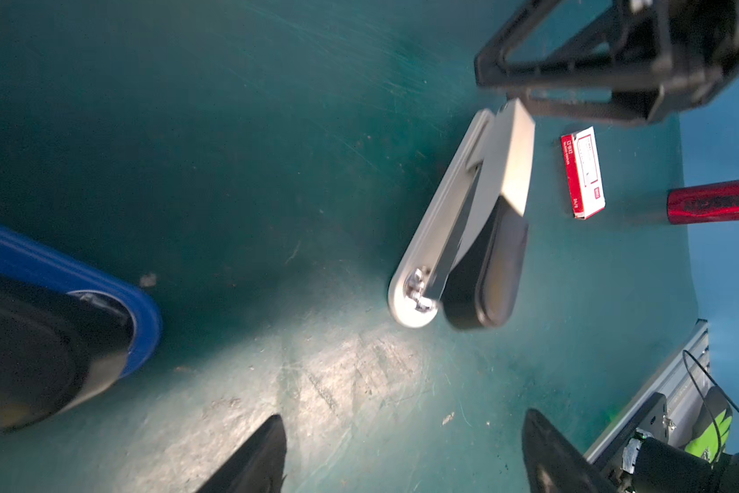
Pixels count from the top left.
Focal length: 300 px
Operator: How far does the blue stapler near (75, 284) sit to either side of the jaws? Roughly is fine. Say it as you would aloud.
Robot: Left twelve centimetres
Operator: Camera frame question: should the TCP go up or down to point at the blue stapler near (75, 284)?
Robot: Up
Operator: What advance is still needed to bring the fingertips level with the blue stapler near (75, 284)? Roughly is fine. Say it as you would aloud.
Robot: Three centimetres
